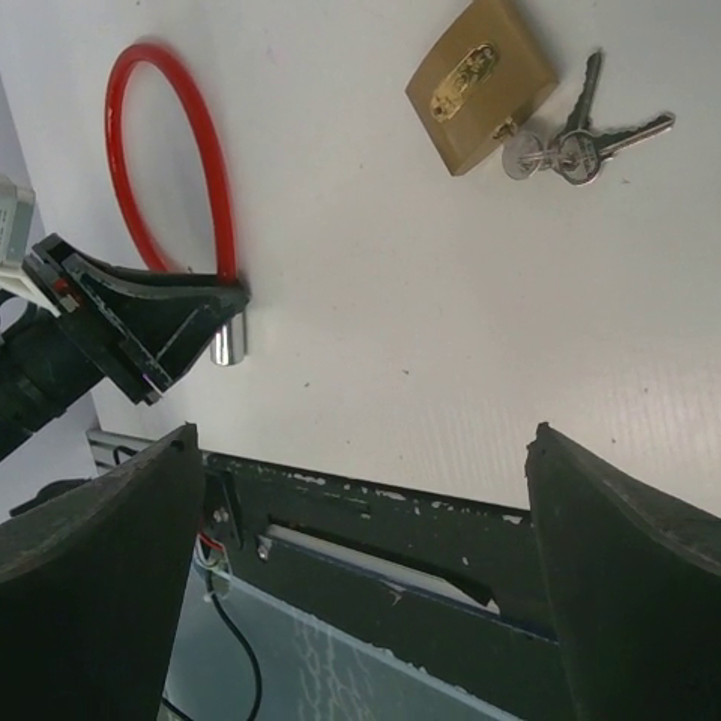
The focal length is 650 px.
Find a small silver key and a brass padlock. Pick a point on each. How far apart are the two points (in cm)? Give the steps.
Small silver key: pixel (586, 149), depth ≈ 23.7 cm
Brass padlock: pixel (485, 78), depth ≈ 24.6 cm
Gap across the image ≈ 4.6 cm
Depth gap = 24.6 − 23.7 = 0.9 cm
Distance = √(gap across the image² + depth gap²) = √(4.6² + 0.9²) = 4.7 cm
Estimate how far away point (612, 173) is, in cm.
23.5
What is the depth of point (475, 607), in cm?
35.4
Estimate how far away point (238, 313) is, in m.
0.447
